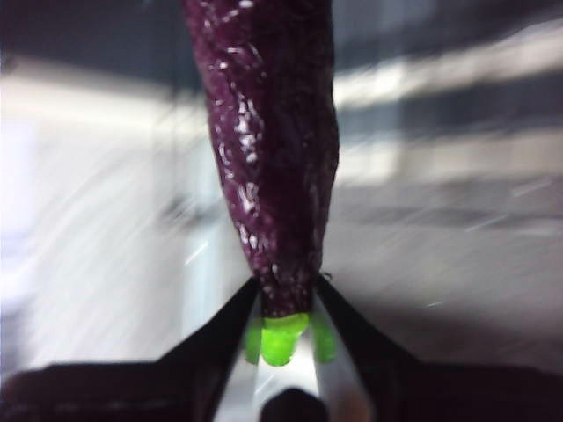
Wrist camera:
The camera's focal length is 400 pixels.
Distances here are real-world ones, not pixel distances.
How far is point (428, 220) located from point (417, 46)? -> 9.0 centimetres.
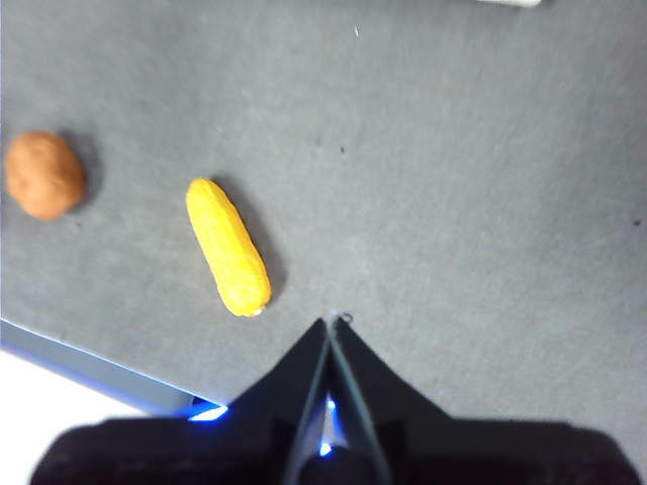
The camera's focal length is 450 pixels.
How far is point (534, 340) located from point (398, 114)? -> 22.3 centimetres.
